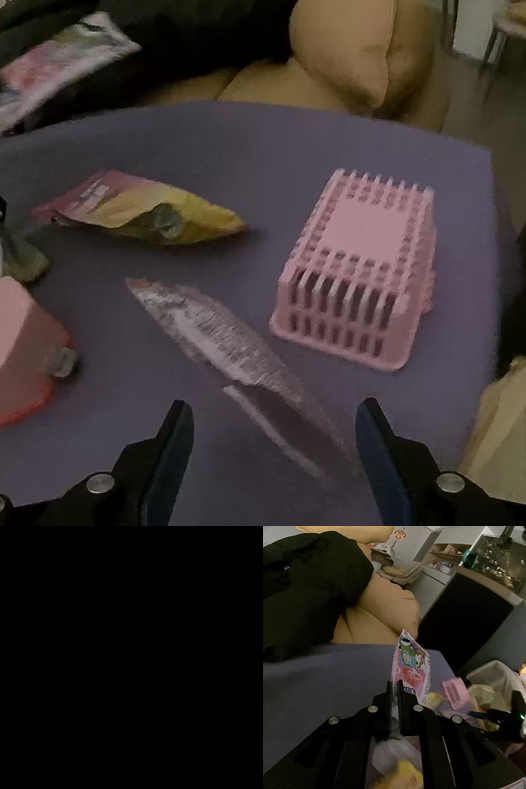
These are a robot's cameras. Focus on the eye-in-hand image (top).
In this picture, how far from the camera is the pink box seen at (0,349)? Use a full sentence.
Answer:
The depth of the pink box seen at (0,349) is 12.9 cm.
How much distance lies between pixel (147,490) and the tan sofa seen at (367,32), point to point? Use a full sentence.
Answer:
The estimated distance from the tan sofa seen at (367,32) to pixel (147,490) is 38.3 cm.
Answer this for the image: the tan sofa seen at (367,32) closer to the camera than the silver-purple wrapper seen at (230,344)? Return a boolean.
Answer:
false
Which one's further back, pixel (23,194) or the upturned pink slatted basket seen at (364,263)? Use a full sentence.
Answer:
In terms of distance to the camera, between pixel (23,194) and the upturned pink slatted basket seen at (364,263) the larger belongs to pixel (23,194).
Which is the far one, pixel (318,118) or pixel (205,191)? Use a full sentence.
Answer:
Checking pixel (318,118) against pixel (205,191), the farther from the camera turns out to be pixel (318,118).
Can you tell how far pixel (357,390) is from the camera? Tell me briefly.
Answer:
Pixel (357,390) appears at a camera distance of 13.5 cm.
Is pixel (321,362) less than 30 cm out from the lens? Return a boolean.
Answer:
true
